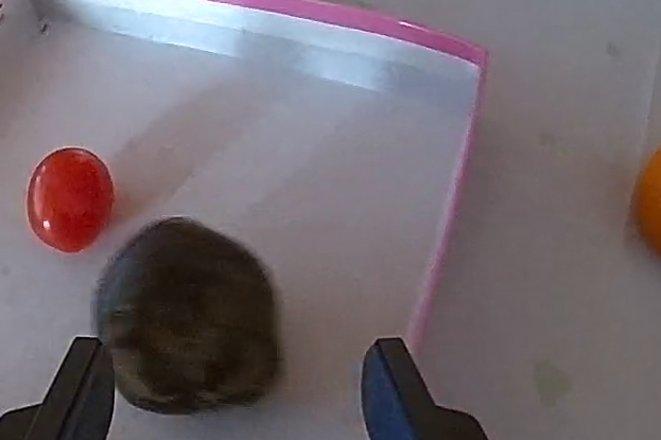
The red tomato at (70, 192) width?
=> In reality, the red tomato at (70, 192) is 2.7 cm wide.
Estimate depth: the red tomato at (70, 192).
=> The depth of the red tomato at (70, 192) is 18.7 cm.
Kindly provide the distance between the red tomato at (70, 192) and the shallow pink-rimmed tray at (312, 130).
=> The direct distance between the red tomato at (70, 192) and the shallow pink-rimmed tray at (312, 130) works out to 8.1 cm.
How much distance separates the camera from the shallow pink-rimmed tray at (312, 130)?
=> As far as I can tell, the shallow pink-rimmed tray at (312, 130) is 21.4 cm from the camera.
